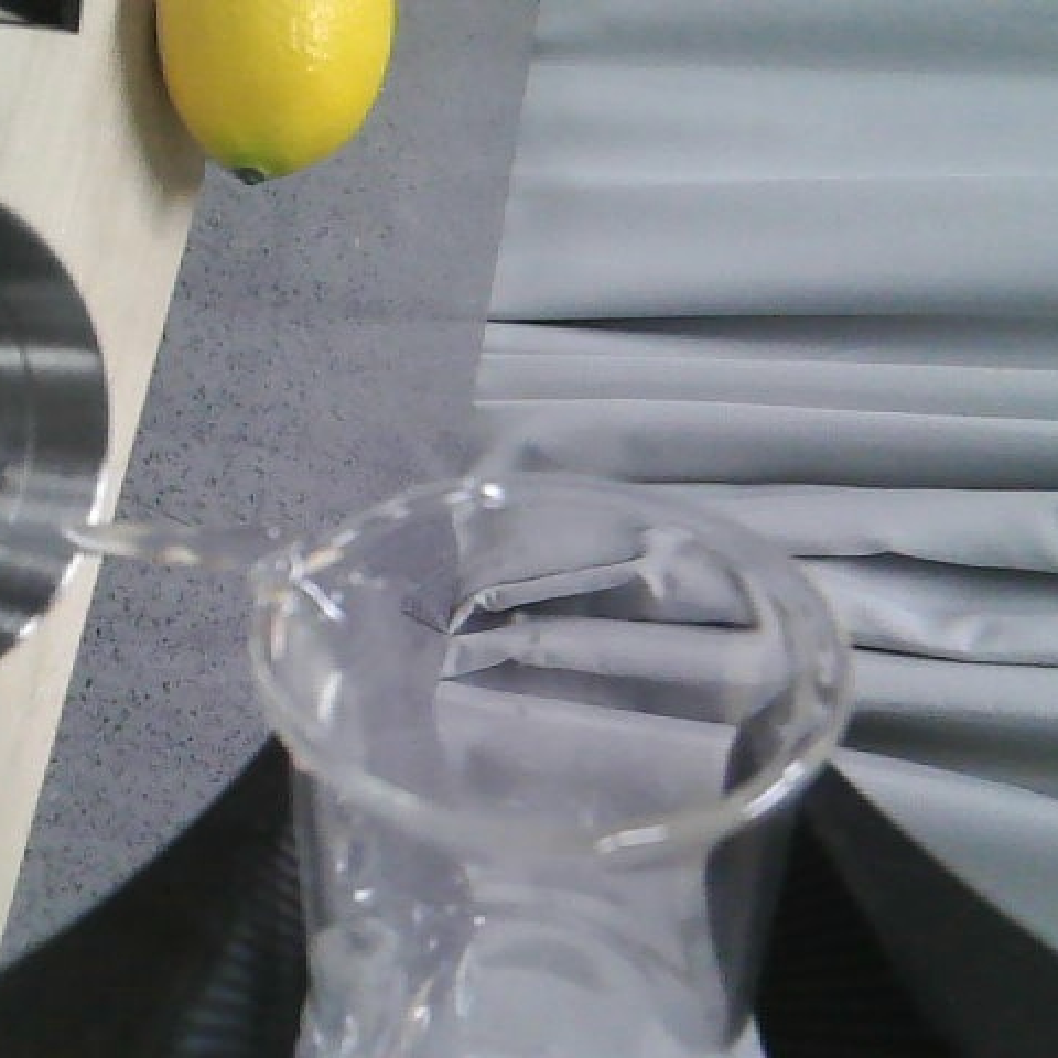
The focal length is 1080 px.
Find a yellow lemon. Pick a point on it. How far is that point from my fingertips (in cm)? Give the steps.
Where the fingertips would meet: at (554, 798), depth ≈ 11.7 cm
Yellow lemon: at (272, 78), depth ≈ 28.7 cm
Forward = object depth − fingertip depth = 28.7 − 11.7 = 17.0 cm
Right of the fingertips ≈ -7.4 cm
Down from the fingertips ≈ -14.5 cm
Distance = √(forward² + right² + down²) = √(17.0² + (-7.4)² + (-14.5)²) = 23.5 cm
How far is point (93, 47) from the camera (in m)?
0.285
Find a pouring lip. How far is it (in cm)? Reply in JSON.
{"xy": [552, 726], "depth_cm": 13.6}
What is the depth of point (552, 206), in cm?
69.8
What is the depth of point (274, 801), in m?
0.094
